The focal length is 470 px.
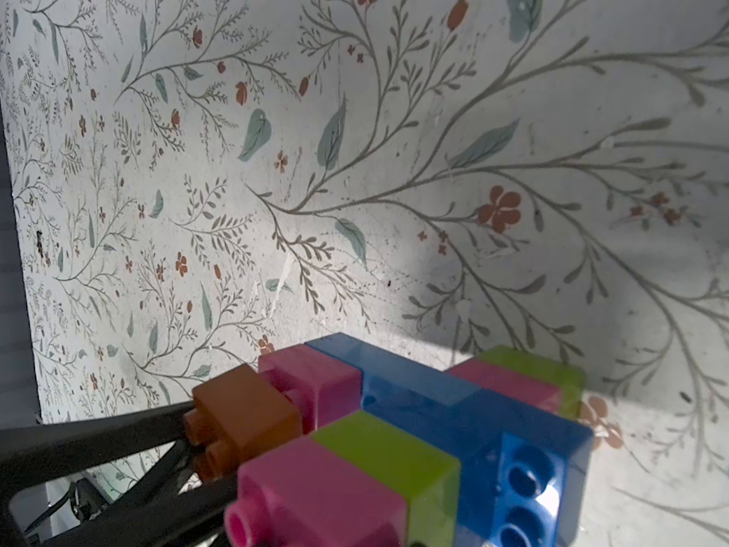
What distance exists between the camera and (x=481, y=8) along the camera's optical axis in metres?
0.173

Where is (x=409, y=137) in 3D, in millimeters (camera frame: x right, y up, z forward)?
(18, 52, 198)

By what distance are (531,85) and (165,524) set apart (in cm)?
16.3

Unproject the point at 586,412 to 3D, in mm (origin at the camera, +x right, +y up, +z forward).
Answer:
(76, -45, 163)

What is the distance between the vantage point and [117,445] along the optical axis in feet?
0.403

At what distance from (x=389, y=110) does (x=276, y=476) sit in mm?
152

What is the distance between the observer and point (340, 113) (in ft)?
0.726

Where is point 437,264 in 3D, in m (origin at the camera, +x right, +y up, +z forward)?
(0.029, 0.003, 0.195)

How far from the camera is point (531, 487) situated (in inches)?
4.51

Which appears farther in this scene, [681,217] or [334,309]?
[334,309]

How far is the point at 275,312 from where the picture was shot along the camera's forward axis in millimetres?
270

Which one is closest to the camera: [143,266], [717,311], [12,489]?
[12,489]

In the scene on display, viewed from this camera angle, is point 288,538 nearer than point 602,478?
Yes

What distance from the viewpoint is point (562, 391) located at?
14.8 centimetres

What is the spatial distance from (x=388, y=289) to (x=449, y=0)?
0.108m

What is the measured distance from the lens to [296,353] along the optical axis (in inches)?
6.32

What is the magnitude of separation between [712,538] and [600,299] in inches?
2.90

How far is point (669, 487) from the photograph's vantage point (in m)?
0.148

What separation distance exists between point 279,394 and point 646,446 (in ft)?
0.387

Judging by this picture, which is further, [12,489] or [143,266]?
[143,266]

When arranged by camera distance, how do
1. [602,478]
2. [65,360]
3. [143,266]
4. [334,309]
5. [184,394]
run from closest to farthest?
[602,478] → [334,309] → [184,394] → [143,266] → [65,360]

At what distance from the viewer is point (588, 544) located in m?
0.166

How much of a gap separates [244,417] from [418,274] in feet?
0.326
